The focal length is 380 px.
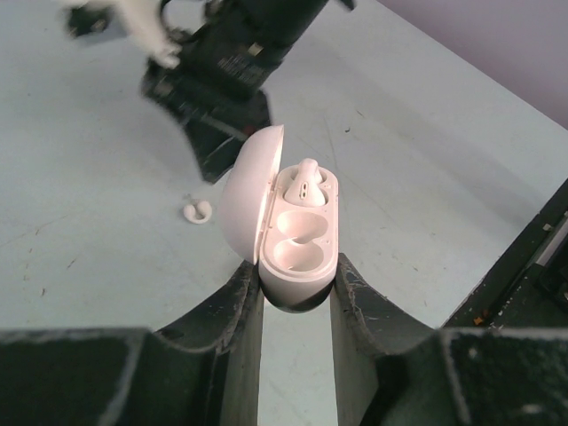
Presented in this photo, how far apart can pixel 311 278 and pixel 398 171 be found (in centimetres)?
41.1

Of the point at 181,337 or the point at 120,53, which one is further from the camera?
the point at 120,53

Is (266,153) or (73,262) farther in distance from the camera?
(73,262)

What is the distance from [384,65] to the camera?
0.639 metres

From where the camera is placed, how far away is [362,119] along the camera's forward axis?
0.539 meters

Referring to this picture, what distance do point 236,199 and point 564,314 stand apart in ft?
1.454

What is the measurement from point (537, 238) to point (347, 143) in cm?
27.6

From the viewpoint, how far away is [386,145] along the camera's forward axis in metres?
0.514

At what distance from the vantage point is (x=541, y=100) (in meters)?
0.676

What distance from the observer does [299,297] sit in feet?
0.362

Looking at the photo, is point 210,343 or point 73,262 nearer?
point 210,343

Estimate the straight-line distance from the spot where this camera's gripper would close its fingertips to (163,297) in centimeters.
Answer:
22.9

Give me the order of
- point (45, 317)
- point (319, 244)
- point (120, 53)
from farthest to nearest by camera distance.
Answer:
1. point (120, 53)
2. point (45, 317)
3. point (319, 244)

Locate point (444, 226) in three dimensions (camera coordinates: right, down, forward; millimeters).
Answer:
(193, 16, 446)

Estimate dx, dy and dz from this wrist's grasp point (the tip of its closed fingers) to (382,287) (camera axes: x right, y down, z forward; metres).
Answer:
(0.094, 0.058, 0.234)

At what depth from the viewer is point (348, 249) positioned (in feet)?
1.323

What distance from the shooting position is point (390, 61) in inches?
25.60

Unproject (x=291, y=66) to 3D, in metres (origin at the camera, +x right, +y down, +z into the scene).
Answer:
(0.013, -0.226, 0.586)

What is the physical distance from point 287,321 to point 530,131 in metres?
0.531

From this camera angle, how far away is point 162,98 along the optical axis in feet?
0.894

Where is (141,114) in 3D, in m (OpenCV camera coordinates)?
(-0.170, -0.118, 0.468)

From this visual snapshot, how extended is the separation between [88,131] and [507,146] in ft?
1.893

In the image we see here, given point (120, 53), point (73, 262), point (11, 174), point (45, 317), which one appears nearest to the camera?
point (45, 317)

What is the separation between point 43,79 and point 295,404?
0.467 metres

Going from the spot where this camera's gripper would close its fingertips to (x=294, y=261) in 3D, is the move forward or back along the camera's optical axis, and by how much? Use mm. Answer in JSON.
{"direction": "back", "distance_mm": 33}

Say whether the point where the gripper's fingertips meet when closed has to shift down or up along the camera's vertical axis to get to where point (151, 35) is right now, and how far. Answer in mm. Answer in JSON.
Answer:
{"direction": "up", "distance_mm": 137}

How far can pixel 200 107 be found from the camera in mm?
282
